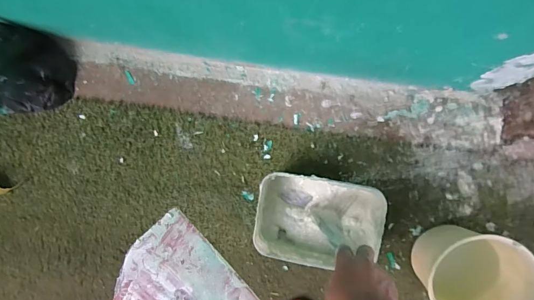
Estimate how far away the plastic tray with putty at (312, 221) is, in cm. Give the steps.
Opposite edges: (256, 209), (383, 234)
Real span ≈ 21.7 cm
Apparent span = sqrt((383 - 256)^2 + (234 - 209)^2) = 129 px
Focal length ≈ 360 px
Distance from the camera = focal length * real span / apparent span = 360 * 21.7 / 129 = 60.6 cm
